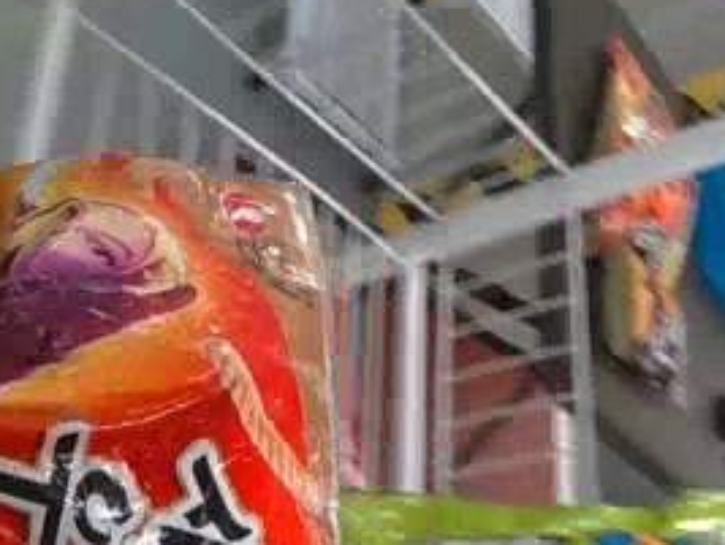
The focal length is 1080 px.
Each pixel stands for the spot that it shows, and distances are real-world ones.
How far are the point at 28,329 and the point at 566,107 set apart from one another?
4.173 feet

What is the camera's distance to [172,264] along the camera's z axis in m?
0.23

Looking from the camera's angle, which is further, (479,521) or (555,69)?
(555,69)

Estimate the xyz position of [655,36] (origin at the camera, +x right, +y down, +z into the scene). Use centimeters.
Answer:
(52.3, -42.1, 204.0)

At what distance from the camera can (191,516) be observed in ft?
0.66

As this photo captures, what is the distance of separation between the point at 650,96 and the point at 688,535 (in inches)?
47.76

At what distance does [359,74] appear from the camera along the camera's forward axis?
2.38 meters

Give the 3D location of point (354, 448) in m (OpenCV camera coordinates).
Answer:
(-0.004, 0.089, 0.531)

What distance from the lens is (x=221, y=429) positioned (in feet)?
0.69

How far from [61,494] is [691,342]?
144.5 centimetres

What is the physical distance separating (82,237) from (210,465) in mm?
60

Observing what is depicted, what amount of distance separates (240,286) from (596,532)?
0.22 meters

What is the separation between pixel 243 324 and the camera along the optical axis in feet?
0.76

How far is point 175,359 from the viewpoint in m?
0.21

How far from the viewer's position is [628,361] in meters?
1.28

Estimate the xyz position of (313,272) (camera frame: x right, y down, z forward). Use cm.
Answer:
(-1.2, 0.0, 26.5)

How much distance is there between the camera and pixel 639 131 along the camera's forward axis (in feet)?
4.60

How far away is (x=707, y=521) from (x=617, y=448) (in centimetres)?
89.7

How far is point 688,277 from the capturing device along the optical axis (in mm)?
1614
